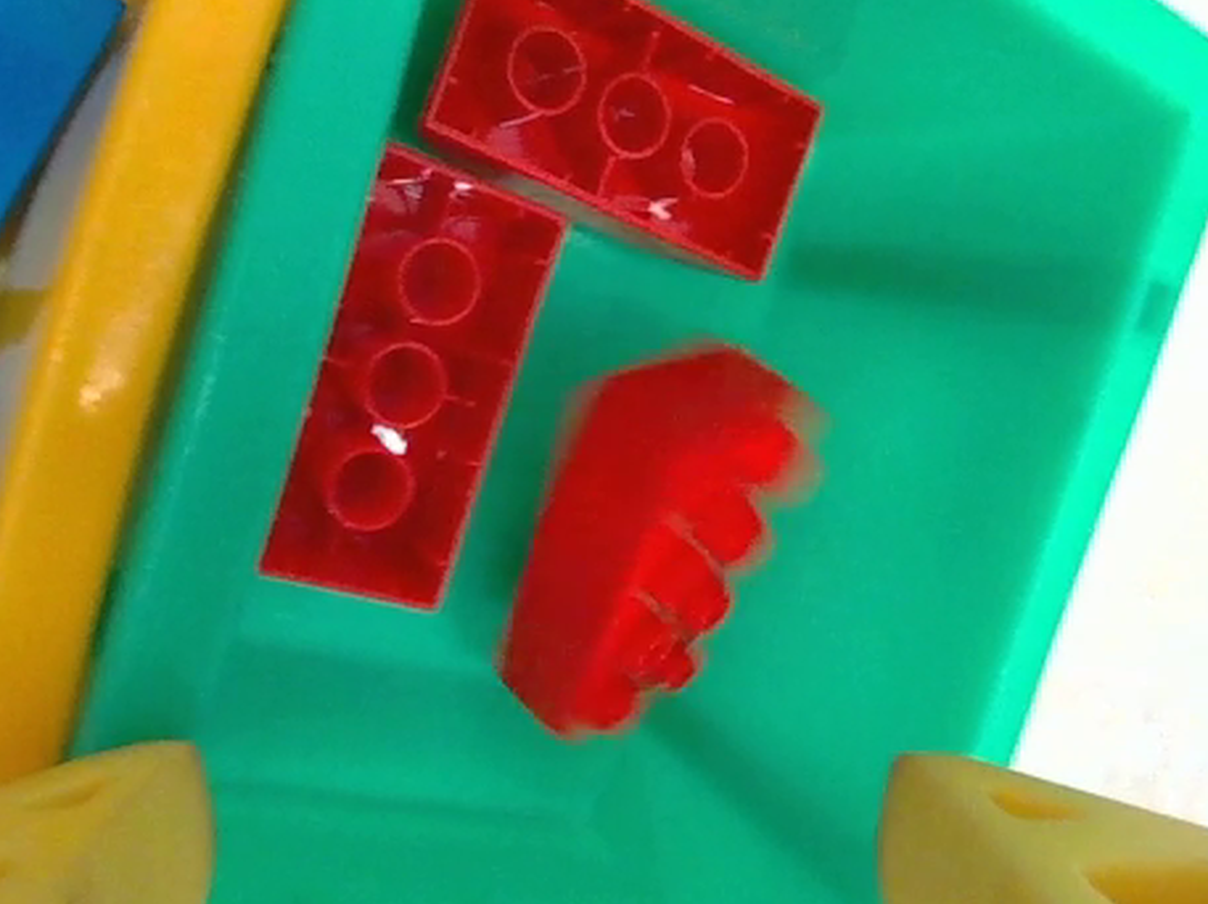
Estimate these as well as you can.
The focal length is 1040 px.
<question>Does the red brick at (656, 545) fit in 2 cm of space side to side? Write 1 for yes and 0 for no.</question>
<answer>0</answer>
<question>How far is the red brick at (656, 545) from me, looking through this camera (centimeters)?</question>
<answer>15.2 cm</answer>
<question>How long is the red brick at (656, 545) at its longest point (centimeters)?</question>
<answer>6.8 cm</answer>
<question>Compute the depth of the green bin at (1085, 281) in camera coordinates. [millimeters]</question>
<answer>142 mm</answer>
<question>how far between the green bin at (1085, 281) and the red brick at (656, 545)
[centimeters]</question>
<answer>7.0 cm</answer>
